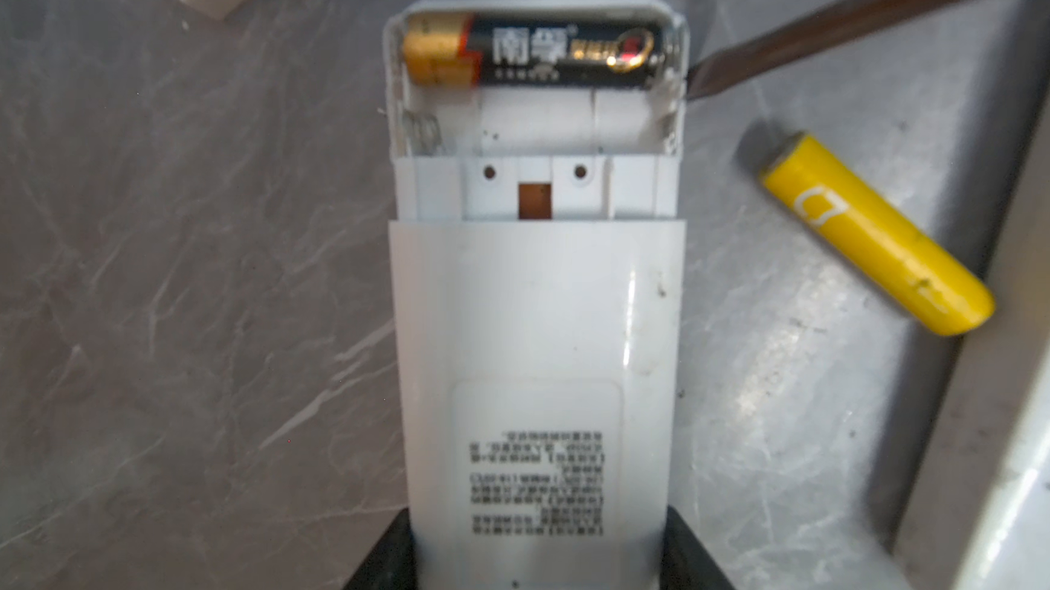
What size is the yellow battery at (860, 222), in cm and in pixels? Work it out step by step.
Real size ~ 4.3 cm
Opposite edges: (781, 154), (979, 325)
Size in pixels = sqrt((979 - 781)**2 + (325 - 154)**2) = 262 px
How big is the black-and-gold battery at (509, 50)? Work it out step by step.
Real size ~ 4.4 cm
Opposite edges: (402, 50), (664, 51)
Size in pixels = sqrt((664 - 402)**2 + (51 - 50)**2) = 262 px
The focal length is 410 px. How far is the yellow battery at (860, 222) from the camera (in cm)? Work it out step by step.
Distance from the camera = focal length * real size / size in pixels = 410 * 4.3 / 262 = 6.7 cm
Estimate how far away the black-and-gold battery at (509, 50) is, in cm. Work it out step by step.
Distance from the camera = focal length * real size / size in pixels = 410 * 4.4 / 262 = 6.9 cm
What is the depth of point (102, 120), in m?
0.10
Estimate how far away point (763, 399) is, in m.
0.09
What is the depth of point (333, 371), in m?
0.11
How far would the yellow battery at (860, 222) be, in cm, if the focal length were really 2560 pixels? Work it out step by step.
Distance from the camera = focal length * real size / size in pixels = 2560 * 4.3 / 262 = 42.0 cm
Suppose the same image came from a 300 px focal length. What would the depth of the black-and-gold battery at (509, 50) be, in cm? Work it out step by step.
Distance from the camera = focal length * real size / size in pixels = 300 * 4.4 / 262 = 5.0 cm
